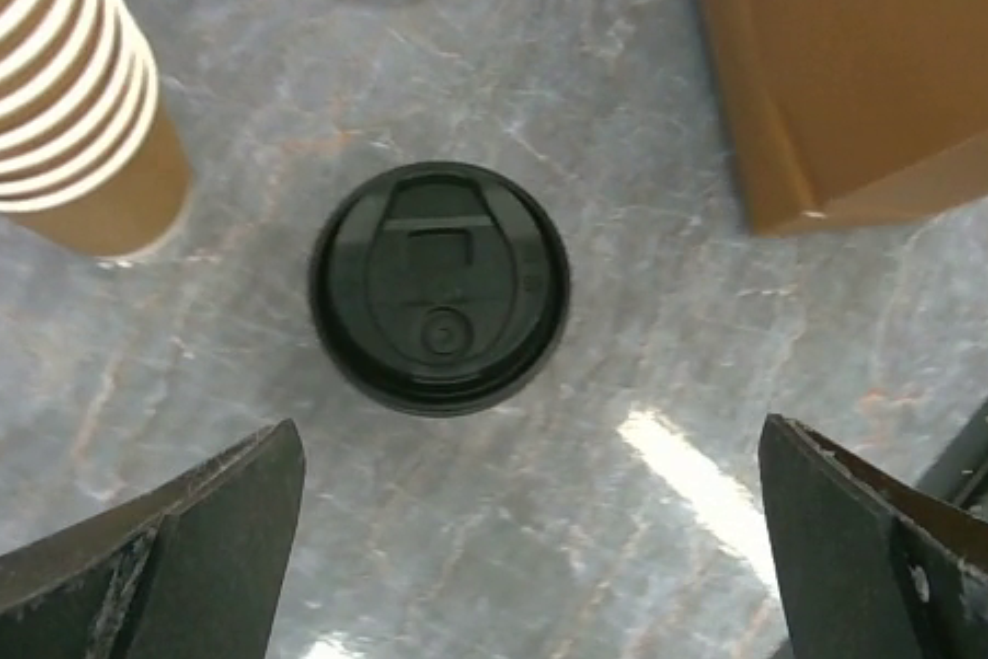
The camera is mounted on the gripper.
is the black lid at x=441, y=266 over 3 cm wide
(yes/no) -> Yes.
